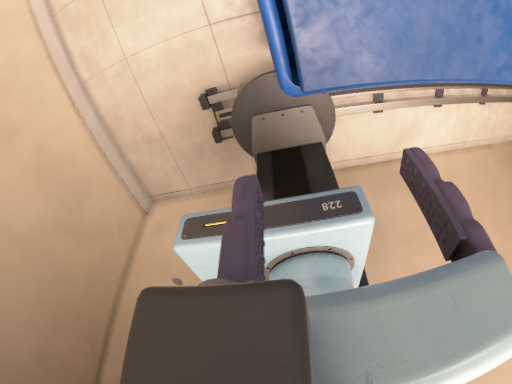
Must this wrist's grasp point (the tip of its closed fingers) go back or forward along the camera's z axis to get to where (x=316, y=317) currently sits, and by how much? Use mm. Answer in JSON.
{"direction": "back", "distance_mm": 70}

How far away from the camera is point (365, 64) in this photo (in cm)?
39.0

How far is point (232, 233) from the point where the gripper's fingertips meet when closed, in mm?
37

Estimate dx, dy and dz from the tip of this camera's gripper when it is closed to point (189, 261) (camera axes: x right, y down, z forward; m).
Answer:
(-0.117, 0.123, 0.276)

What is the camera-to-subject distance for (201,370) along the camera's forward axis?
0.027 metres

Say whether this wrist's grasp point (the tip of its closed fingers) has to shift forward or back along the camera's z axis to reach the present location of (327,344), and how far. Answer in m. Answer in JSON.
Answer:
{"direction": "back", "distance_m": 0.076}

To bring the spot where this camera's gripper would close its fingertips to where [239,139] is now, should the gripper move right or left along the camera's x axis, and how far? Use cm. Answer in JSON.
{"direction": "left", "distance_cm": 7.3}

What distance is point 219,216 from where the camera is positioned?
0.396m

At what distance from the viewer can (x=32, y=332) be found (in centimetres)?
53.2

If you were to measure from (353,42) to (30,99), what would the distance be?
123.3 centimetres

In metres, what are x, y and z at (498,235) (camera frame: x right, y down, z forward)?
(1.233, 0.221, 0.774)

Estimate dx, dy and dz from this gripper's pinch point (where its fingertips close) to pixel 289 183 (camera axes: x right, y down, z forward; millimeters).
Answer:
(116, -27, 733)

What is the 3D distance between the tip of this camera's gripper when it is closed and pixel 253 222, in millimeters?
31

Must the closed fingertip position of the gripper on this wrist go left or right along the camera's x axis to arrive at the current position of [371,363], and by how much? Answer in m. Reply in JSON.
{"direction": "right", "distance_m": 0.021}

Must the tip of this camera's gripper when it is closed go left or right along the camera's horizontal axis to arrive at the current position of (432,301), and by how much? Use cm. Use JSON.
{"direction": "right", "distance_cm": 3.8}

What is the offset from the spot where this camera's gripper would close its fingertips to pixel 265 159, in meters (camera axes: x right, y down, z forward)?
(0.037, -0.131, 0.874)

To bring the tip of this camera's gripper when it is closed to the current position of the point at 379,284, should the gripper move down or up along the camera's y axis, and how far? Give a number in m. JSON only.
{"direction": "down", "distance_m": 0.026}

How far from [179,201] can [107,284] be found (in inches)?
28.38

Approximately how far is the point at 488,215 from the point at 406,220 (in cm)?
53.1

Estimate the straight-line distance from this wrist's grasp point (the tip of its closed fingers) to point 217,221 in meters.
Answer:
0.282
